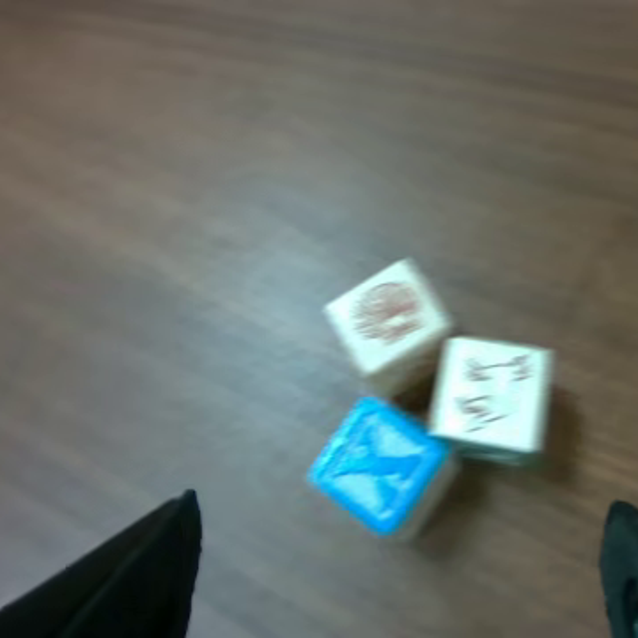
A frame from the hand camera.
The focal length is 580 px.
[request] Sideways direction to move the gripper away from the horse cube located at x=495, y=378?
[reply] left
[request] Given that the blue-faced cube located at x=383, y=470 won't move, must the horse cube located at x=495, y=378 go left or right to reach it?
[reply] left
